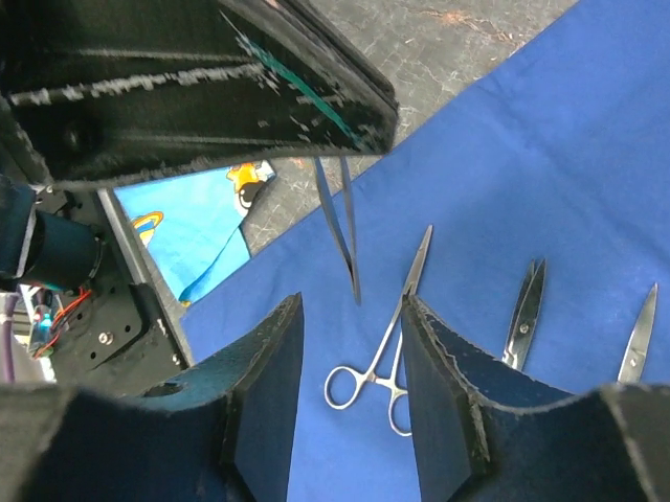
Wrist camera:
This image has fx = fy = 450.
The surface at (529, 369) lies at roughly 27.1 centimetres from the camera.
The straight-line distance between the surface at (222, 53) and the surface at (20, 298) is 45.7 centimetres.
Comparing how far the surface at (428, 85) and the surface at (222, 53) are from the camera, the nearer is the surface at (222, 53).
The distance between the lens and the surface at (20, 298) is 44.7 centimetres.
